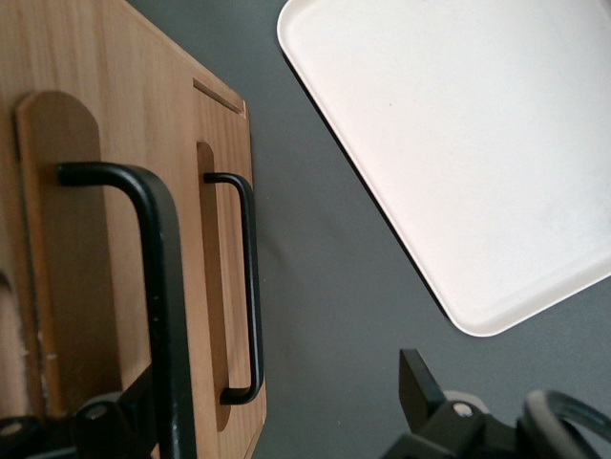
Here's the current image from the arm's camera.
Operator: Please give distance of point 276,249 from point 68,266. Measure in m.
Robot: 0.272 m.
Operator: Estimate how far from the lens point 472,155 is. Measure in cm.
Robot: 35.2 cm.
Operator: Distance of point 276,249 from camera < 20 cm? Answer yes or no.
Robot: No.
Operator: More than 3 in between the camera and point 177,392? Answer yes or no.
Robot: Yes.
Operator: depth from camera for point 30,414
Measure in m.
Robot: 0.105 m.
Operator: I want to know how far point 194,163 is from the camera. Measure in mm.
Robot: 233 mm.
